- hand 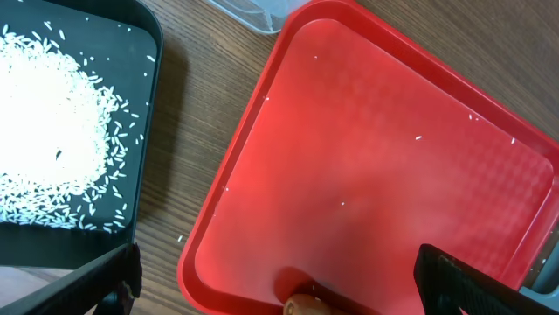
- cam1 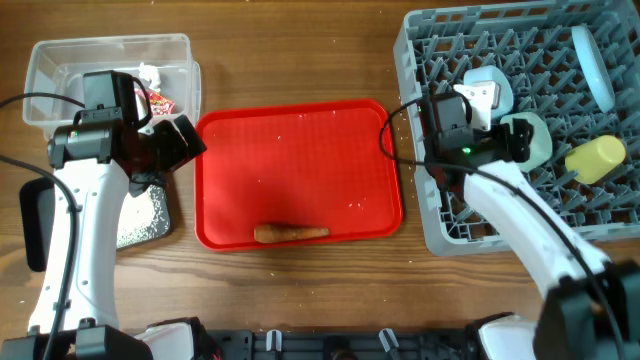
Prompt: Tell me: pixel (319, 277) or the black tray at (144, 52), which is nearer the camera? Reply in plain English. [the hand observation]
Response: That's the black tray at (144, 52).

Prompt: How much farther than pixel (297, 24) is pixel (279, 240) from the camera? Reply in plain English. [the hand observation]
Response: Looks like 4.3 centimeters.

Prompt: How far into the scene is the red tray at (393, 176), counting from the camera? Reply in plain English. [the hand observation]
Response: The red tray at (393, 176) sits about 29.1 centimeters away.

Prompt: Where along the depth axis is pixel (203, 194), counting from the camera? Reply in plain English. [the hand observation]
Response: Pixel (203, 194) sits about 24.9 centimeters away.

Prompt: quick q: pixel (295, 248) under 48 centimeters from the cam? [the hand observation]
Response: Yes.

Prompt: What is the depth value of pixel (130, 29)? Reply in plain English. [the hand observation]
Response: Roughly 20.8 centimeters from the viewpoint.

